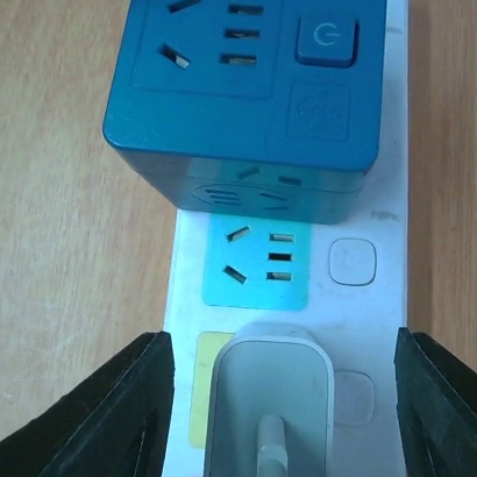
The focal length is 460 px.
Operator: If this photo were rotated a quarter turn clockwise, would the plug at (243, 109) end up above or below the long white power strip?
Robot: Above
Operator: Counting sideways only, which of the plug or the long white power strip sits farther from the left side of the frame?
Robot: The long white power strip
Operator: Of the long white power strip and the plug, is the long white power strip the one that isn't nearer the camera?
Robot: Yes
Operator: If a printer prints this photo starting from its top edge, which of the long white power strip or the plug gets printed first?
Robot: The plug
